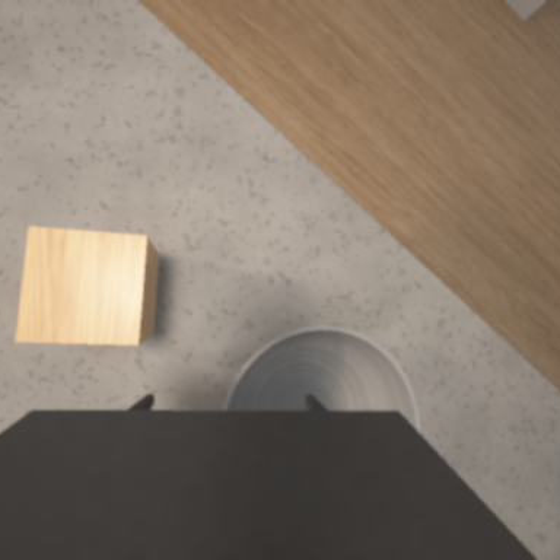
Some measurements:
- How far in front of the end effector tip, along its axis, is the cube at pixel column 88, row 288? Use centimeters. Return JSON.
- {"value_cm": 2.4}
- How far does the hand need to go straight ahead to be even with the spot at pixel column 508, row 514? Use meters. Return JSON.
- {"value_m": 0.102}
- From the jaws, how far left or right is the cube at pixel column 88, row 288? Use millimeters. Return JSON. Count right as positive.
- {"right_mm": -77}
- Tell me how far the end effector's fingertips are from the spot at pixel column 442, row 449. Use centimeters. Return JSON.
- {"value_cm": 21.6}
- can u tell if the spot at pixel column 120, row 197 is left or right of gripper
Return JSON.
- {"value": "left"}
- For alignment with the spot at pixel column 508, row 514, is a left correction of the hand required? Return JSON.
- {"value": false}
